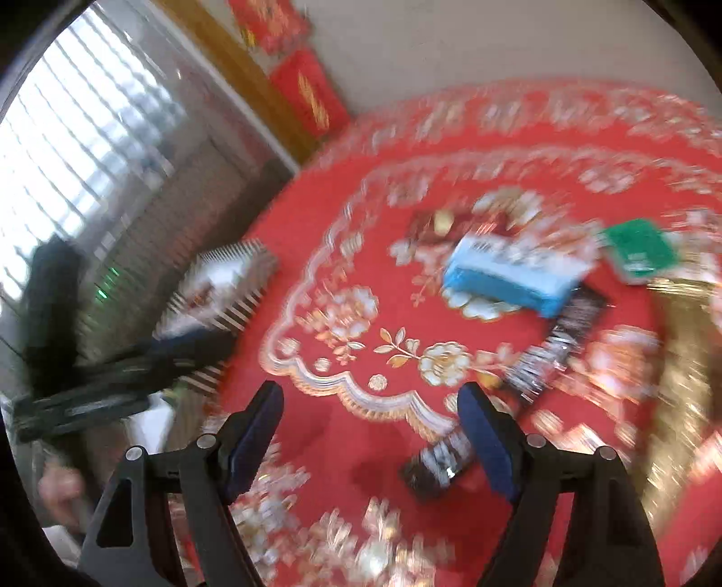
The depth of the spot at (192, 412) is 23.3 cm.
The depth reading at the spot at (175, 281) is 52.5 cm.
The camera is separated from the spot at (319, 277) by 26.4 cm.
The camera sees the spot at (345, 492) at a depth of 14.0 cm.
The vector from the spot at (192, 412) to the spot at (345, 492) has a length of 19.2 cm.
